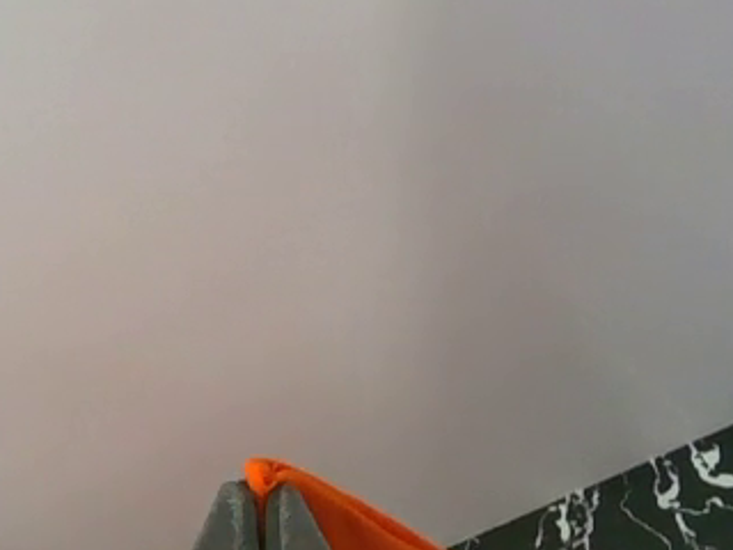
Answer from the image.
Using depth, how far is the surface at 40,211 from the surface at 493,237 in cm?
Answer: 30.2 cm
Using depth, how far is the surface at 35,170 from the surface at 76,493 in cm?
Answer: 29.3 cm
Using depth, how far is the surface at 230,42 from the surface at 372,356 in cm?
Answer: 25.6 cm
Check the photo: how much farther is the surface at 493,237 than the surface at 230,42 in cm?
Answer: 10.1 cm
